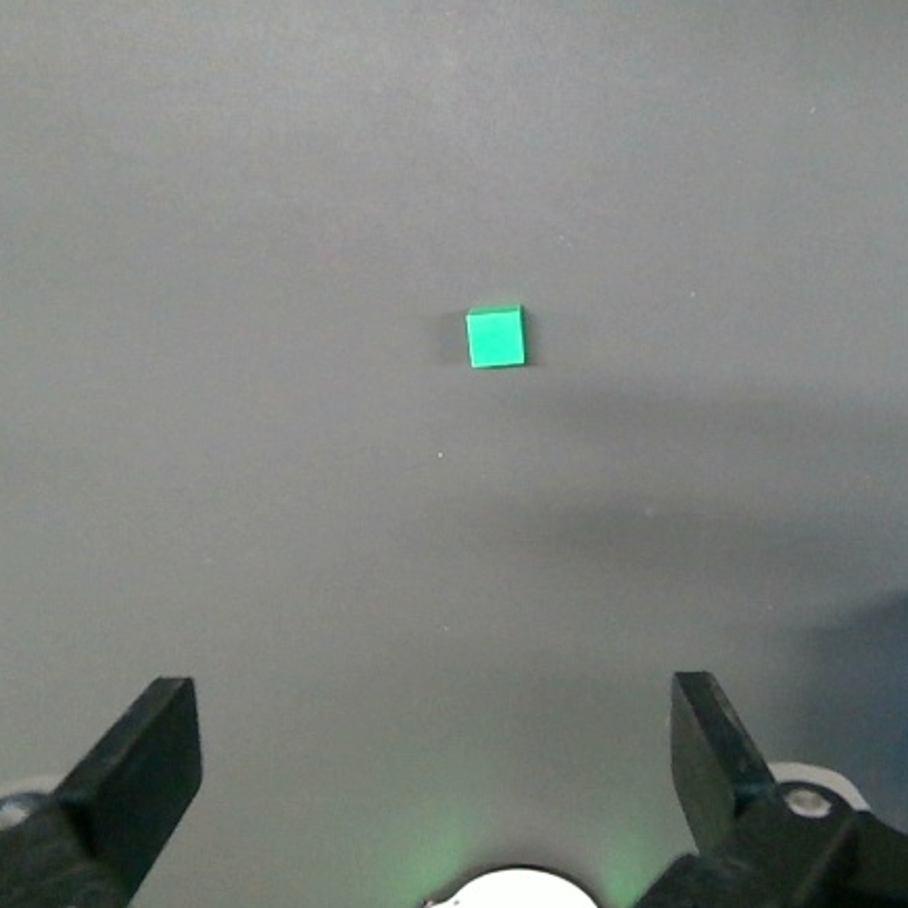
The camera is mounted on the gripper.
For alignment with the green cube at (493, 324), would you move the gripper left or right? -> right
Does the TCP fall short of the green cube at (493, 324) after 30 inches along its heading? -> no
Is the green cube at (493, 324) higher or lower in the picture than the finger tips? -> higher
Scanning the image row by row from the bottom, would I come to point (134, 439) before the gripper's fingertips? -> no
